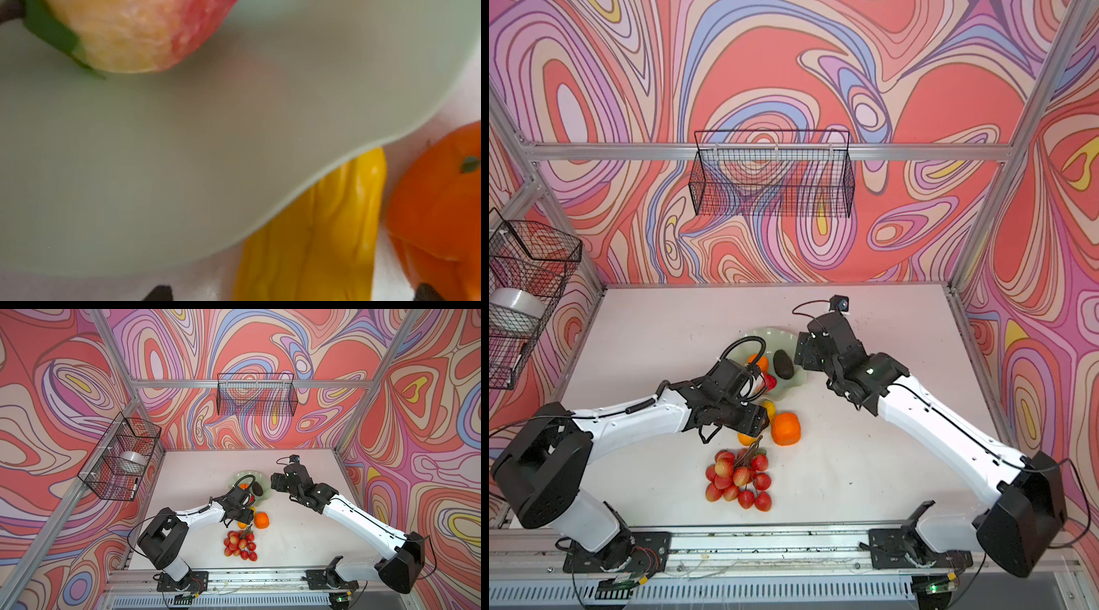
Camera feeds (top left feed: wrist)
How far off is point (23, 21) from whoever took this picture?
roughly 84 mm
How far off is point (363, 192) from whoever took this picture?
roughly 91 mm
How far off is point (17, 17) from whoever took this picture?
roughly 82 mm
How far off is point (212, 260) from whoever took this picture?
roughly 135 mm
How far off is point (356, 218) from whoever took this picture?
roughly 92 mm
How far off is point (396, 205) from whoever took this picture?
roughly 115 mm
